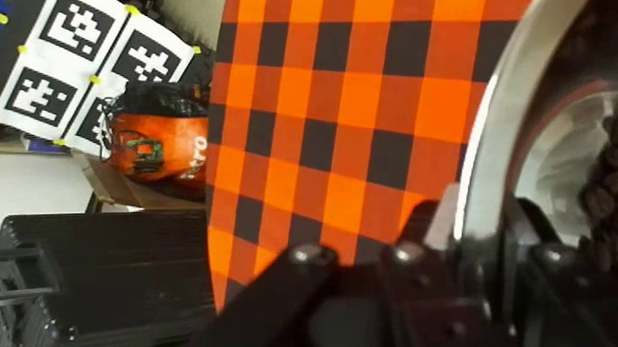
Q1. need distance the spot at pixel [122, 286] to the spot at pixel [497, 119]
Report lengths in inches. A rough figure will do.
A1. I get 57 inches.

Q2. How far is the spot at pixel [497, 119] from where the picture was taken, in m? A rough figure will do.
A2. 0.14 meters or so.

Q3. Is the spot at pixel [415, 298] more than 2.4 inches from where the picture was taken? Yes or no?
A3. Yes

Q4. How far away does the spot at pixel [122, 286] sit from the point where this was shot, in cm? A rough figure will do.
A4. I'd estimate 150 centimeters.

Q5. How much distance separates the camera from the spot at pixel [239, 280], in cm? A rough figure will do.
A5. 65 centimeters.

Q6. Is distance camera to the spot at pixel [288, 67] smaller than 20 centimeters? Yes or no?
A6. No

